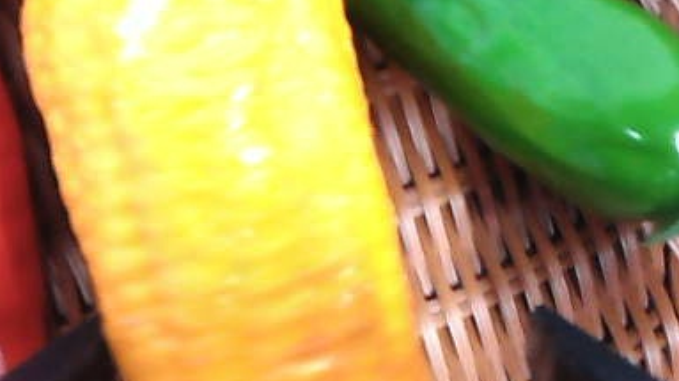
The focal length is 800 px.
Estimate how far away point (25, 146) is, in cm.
14.2
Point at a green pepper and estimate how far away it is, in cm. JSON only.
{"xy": [568, 77], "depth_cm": 12.6}
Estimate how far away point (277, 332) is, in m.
0.106
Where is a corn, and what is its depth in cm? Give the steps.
Position in the image: (190, 48)
Edges: (87, 261), (385, 188)
Apparent size = sqrt((385 - 87)^2 + (261 - 188)^2) = 307 px
True size: about 4.3 cm
Distance from the camera = focal length * true size / apparent size = 800 * 4.3 / 307 = 11.2 cm
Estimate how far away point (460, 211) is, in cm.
16.0
